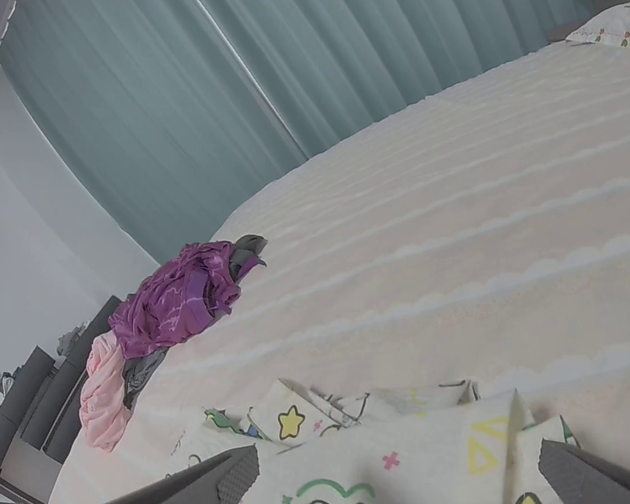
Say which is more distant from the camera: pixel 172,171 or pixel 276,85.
pixel 172,171
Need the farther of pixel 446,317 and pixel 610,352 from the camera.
pixel 446,317
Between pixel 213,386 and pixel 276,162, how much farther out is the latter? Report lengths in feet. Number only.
4.3
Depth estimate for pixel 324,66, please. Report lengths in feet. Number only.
4.3
